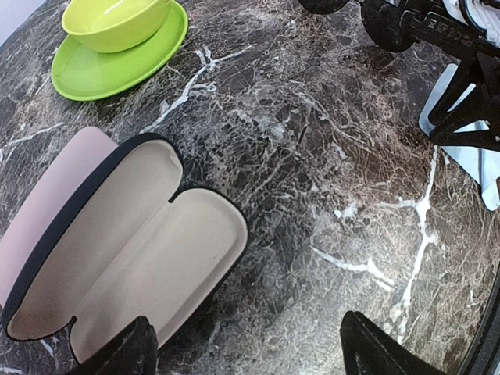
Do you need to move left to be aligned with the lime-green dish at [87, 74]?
Yes
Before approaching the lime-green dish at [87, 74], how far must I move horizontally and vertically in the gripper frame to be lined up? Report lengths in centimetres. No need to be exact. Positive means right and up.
[-16, 10]
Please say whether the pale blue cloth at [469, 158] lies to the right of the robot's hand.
Yes
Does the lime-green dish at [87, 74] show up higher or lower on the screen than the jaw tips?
Higher
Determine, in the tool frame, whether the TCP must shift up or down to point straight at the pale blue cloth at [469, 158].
up
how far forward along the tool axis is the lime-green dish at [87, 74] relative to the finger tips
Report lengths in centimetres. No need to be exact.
18
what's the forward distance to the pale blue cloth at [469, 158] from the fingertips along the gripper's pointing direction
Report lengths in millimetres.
126
